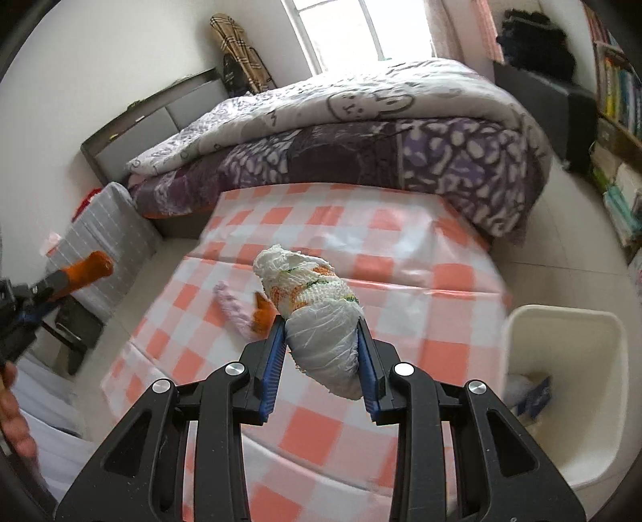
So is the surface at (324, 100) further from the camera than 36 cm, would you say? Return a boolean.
true
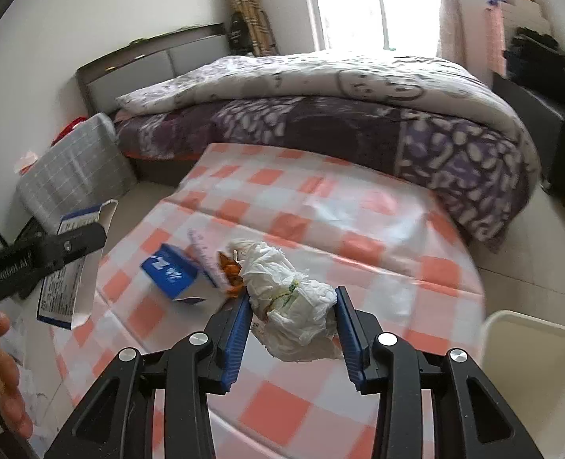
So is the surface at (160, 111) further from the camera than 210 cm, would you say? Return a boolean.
false
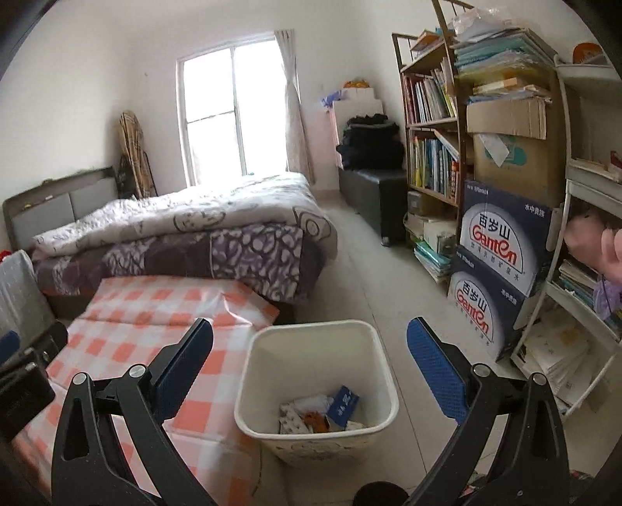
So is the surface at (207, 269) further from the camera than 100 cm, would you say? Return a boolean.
false
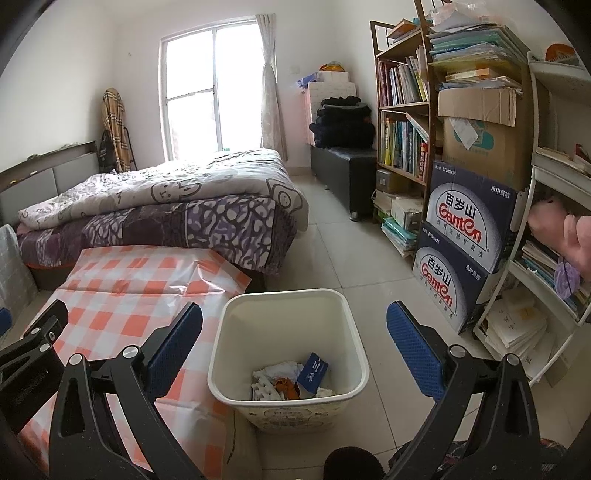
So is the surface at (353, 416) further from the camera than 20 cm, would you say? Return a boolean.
true
